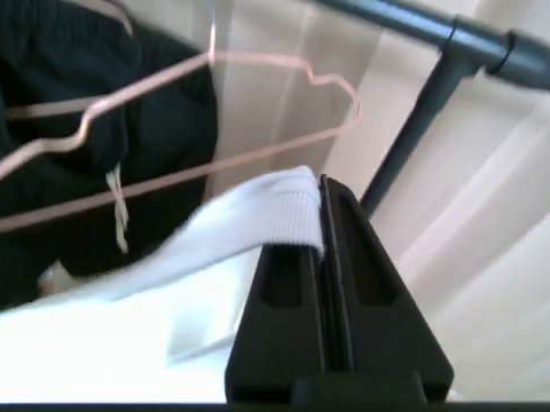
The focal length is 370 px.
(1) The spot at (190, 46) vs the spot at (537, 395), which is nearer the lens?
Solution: spot at (190, 46)
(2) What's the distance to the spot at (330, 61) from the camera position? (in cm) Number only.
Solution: 56.8
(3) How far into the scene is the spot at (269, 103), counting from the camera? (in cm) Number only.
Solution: 68.0
